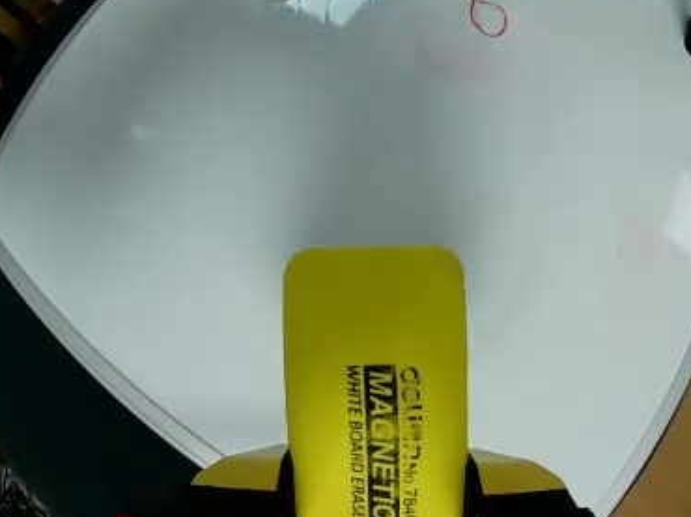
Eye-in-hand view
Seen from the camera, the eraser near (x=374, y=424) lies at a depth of 8.7 centimeters.
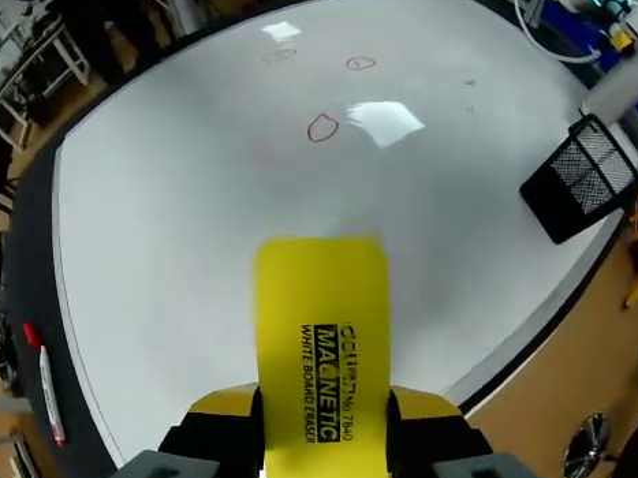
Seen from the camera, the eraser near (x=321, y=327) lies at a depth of 9.2 centimeters.
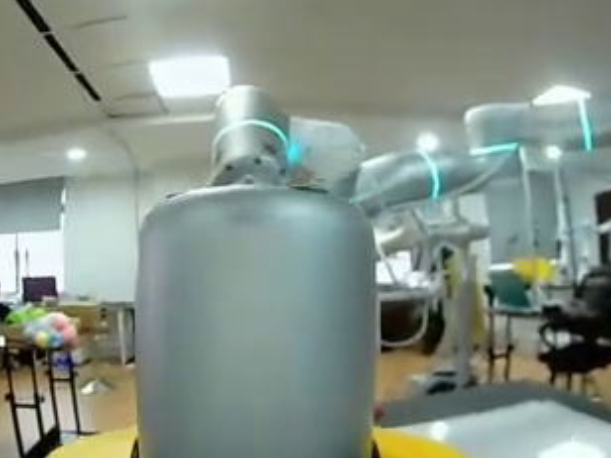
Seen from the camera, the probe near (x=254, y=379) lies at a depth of 6.9 centimeters.
